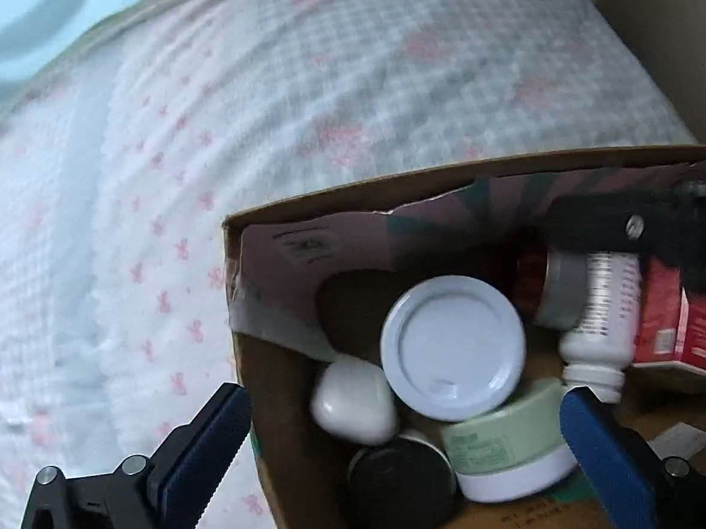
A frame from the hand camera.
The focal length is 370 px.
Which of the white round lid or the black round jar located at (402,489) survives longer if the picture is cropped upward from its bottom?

The white round lid

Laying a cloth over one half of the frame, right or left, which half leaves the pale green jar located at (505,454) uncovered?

Left

